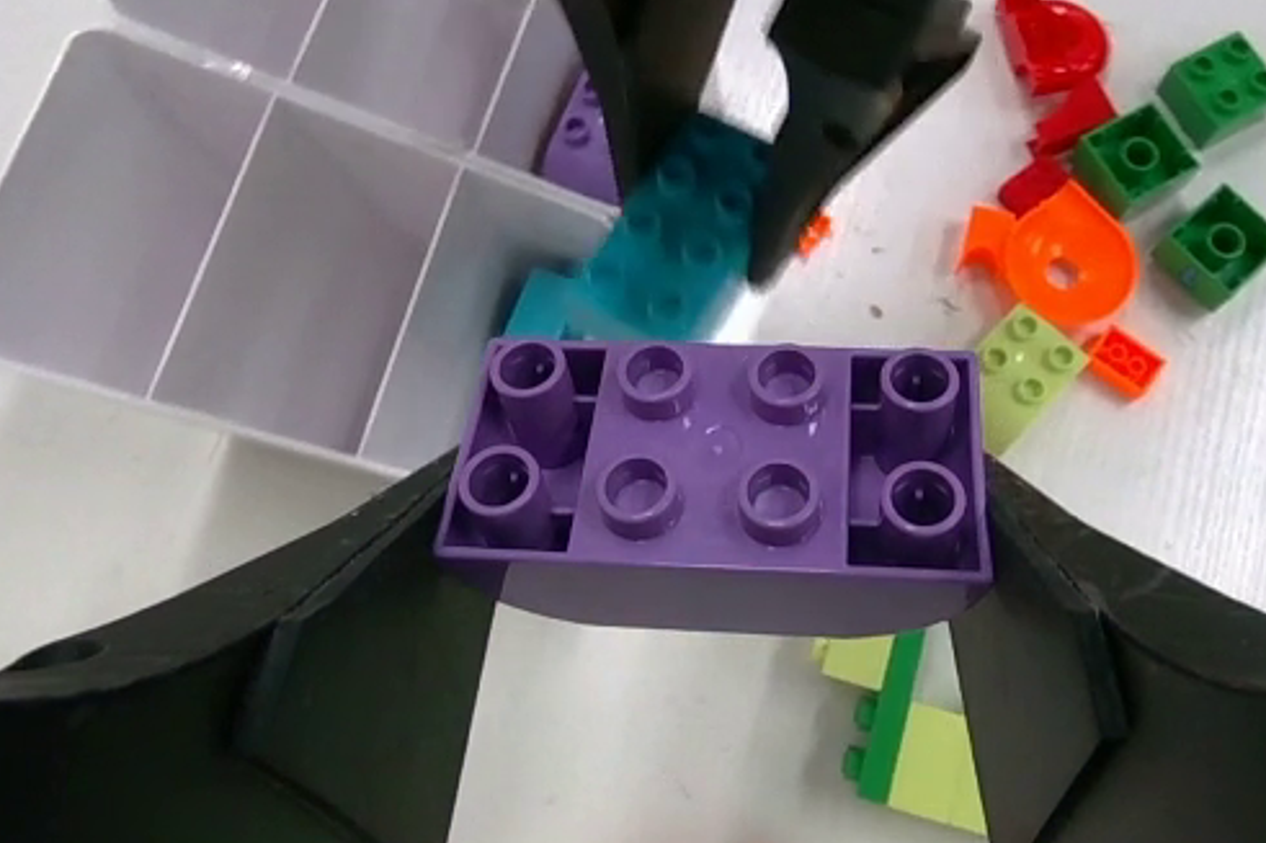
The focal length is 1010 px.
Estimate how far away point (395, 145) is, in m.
0.296
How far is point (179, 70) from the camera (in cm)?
28.3
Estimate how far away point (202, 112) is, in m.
0.302
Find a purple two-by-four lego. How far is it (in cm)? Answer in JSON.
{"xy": [718, 457], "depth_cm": 11.9}
